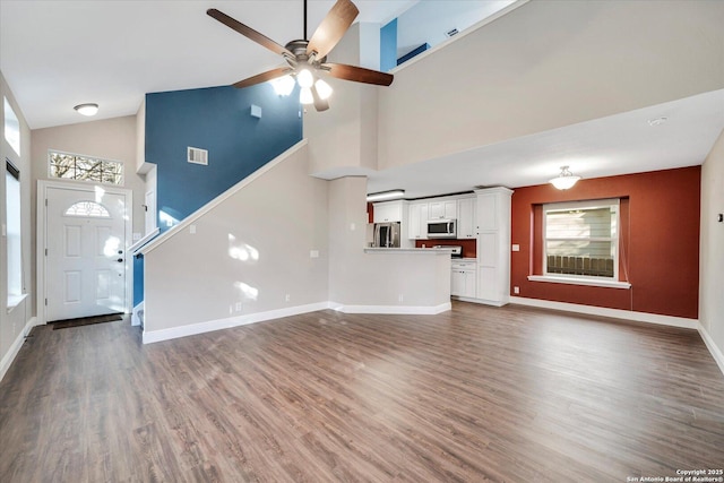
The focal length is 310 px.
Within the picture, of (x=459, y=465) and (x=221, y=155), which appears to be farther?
(x=221, y=155)

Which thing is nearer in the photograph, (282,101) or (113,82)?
(113,82)

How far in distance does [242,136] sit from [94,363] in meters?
4.58

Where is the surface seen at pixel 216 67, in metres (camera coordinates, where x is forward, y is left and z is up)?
(4.73, 2.25, 2.69)

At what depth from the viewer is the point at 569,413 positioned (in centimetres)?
231

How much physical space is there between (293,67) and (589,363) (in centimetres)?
421

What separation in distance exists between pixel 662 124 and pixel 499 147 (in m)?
1.47

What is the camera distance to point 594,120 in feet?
9.60

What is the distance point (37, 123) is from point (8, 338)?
3.13 meters

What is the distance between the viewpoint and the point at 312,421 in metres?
2.21

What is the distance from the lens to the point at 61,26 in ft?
8.75

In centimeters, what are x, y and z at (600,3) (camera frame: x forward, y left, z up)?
(282, -220, 219)

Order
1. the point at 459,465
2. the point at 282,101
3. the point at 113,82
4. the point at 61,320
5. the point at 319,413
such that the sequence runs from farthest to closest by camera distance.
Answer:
the point at 282,101 > the point at 61,320 > the point at 113,82 > the point at 319,413 > the point at 459,465

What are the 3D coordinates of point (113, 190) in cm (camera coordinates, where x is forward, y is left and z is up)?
(519, 421, 86)

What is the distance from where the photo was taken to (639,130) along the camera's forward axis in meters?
3.19

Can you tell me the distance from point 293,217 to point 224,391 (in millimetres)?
3177

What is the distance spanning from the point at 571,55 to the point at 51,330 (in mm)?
7280

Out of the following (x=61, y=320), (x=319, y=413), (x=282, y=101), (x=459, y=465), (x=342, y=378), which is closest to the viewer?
(x=459, y=465)

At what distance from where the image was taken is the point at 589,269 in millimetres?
5762

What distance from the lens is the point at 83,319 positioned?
4883mm

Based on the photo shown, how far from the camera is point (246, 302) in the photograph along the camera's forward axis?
4.73 meters

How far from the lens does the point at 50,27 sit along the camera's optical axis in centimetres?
263

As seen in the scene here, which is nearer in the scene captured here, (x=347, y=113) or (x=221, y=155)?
(x=347, y=113)
